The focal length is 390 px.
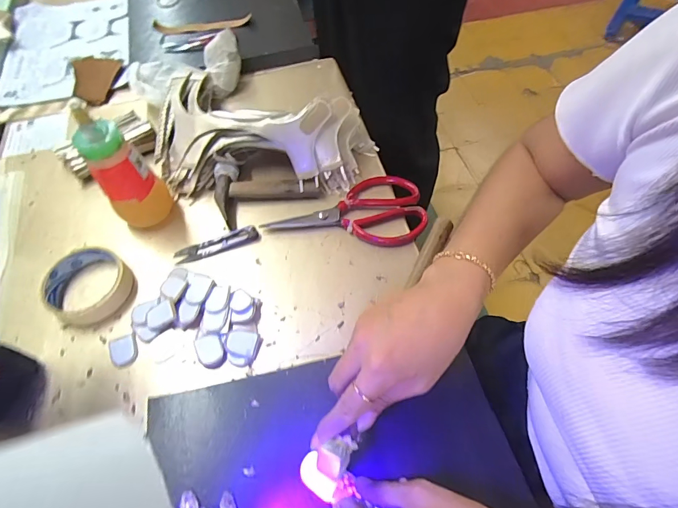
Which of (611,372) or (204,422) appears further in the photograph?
(204,422)

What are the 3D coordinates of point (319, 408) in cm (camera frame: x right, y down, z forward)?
(-1.8, 14.0, 35.7)

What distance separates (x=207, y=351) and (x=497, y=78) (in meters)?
1.734

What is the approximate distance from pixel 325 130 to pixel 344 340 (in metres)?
0.253

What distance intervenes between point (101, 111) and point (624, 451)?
733mm

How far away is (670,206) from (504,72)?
1.774 m

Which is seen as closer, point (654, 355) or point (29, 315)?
point (654, 355)

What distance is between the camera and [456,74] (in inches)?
65.89

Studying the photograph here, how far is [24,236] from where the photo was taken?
0.487m

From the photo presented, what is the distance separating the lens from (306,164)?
19.21 inches

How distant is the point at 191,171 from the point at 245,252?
12.8 centimetres

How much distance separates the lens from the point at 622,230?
21.5 centimetres

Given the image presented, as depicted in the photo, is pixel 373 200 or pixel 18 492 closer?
pixel 18 492

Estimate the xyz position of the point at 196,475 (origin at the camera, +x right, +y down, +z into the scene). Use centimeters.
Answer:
(-11.8, 18.3, 32.5)

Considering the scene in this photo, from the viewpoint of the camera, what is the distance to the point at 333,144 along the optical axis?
489 millimetres

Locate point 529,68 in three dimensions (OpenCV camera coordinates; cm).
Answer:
(82.5, -80.5, 170.5)

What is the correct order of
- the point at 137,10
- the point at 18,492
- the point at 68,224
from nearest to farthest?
the point at 18,492 < the point at 68,224 < the point at 137,10

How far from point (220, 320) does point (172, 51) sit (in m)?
0.500

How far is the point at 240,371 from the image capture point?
391 mm

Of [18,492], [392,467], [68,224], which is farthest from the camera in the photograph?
[68,224]

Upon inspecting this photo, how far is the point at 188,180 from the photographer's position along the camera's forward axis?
0.494 metres

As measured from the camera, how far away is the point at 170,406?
35.6 cm

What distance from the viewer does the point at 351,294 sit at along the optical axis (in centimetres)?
43.5
